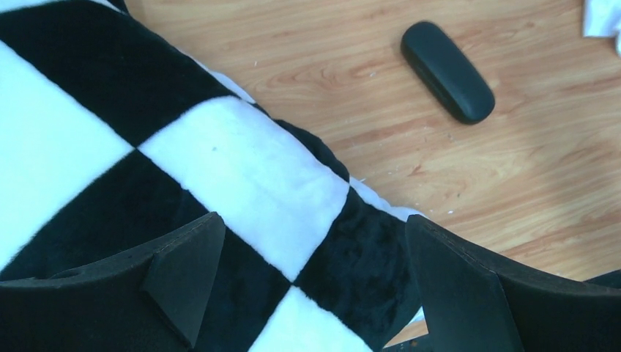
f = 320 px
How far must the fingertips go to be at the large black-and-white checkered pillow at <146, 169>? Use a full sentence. Measured from the fingertips, the large black-and-white checkered pillow at <146, 169> is 5.5 in away.
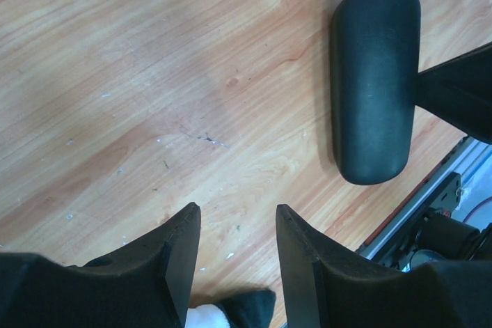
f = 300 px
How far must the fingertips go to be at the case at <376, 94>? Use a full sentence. Measured from the fingertips, the case at <376, 94> is 6.2 in away.
